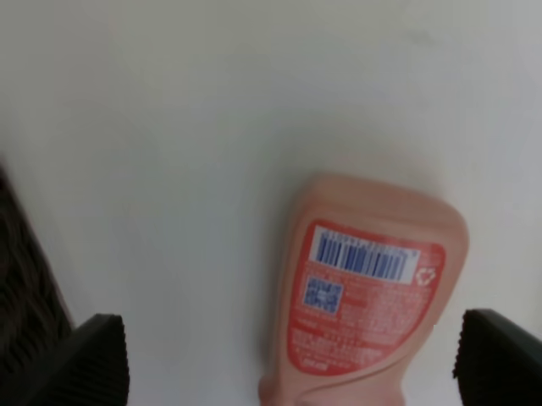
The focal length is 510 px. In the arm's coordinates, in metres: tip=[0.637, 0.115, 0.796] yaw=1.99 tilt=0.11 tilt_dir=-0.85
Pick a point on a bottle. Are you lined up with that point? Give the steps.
Bottle: pixel (364, 296)
Going straight down, the gripper lands at: (300, 235)
Offset right in the picture ~ 0.021 m
Offset up in the picture ~ -0.015 m
Picture right, in the arm's axes = (cos(yaw), sin(yaw)) = (cos(1.99), sin(1.99)) = (-0.407, 0.913)
Picture up, in the arm's axes = (-sin(yaw), cos(yaw)) = (-0.913, -0.407)
Move = offset right * picture right + offset up * picture up = 0.021 * (-0.407, 0.913) + (-0.015) * (-0.913, -0.407) = (0.005, 0.025) m
Goal = tip + move = (0.637, 0.115) + (0.005, 0.025) = (0.642, 0.140) m
Length of the move = sqrt(0.005**2 + 0.025**2) = 0.025 m
Lined up (within 0.02 m)? 0.025 >= 0.02, so no
